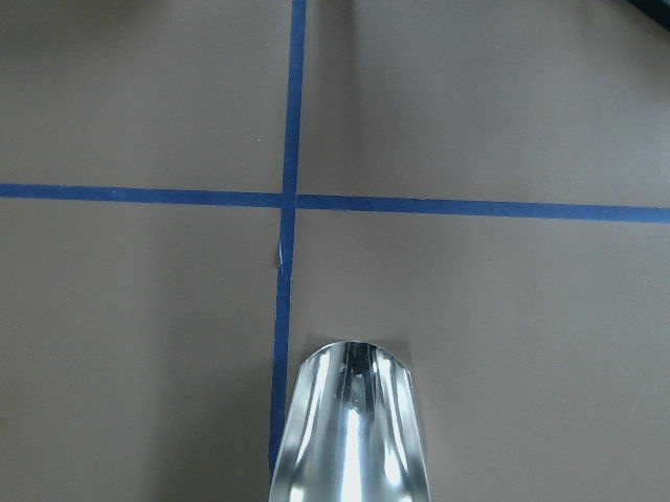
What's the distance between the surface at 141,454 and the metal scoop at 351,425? The distance is about 14.8 cm.
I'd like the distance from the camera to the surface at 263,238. 33.2 cm or so.
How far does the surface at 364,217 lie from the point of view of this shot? Looks like 32.9 cm.
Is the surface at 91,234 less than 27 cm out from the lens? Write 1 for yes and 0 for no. 0
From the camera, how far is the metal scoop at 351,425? Estimated at 30.6 cm.
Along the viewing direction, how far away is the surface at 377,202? 32.9 cm from the camera.
